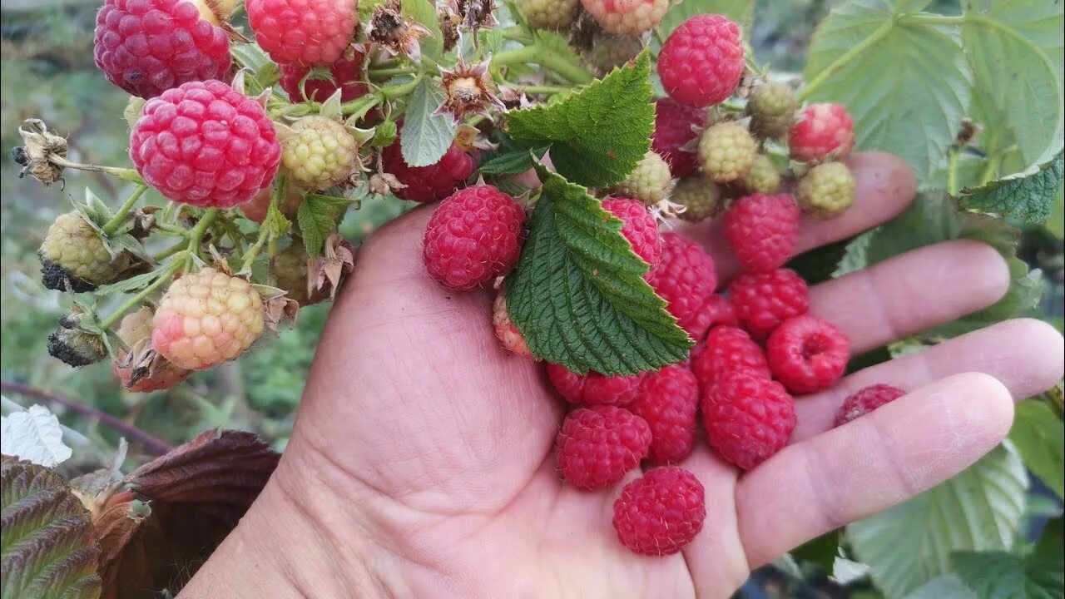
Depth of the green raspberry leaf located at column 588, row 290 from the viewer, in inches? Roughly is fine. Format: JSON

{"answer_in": 9}

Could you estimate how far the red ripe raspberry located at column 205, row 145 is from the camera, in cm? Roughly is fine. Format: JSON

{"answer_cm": 20}

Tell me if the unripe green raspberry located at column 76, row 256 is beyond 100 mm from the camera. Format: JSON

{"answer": true}

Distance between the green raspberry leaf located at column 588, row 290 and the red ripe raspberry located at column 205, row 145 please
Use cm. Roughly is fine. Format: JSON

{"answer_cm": 8}

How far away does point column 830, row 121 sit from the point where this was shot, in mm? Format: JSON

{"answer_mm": 282}

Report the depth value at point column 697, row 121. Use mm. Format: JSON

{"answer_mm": 277}

